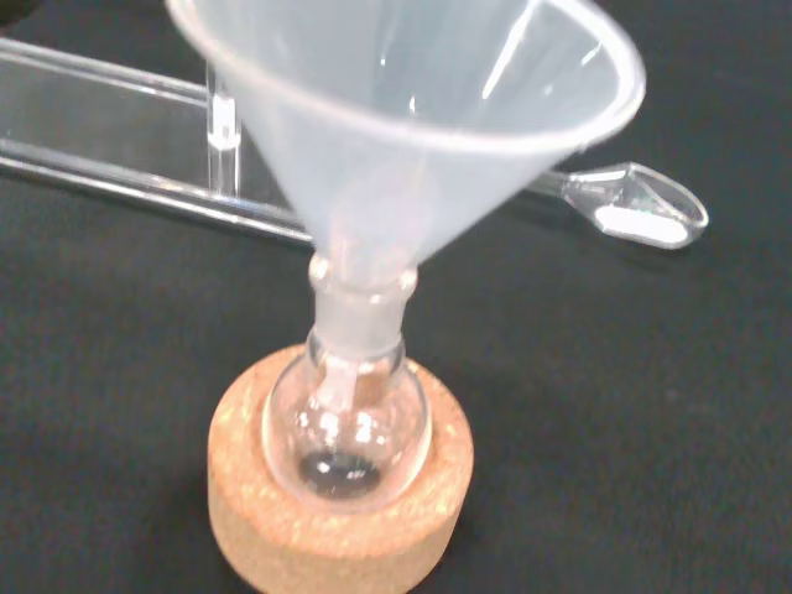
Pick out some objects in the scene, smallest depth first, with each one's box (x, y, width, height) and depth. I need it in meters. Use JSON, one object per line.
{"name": "cork ring stand", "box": [208, 346, 265, 248], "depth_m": 0.198}
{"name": "round-bottom glass flask", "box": [262, 256, 169, 258], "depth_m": 0.204}
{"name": "clear acrylic rack", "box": [0, 38, 309, 205], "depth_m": 0.377}
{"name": "clear plastic spoon", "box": [527, 162, 182, 88], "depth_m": 0.382}

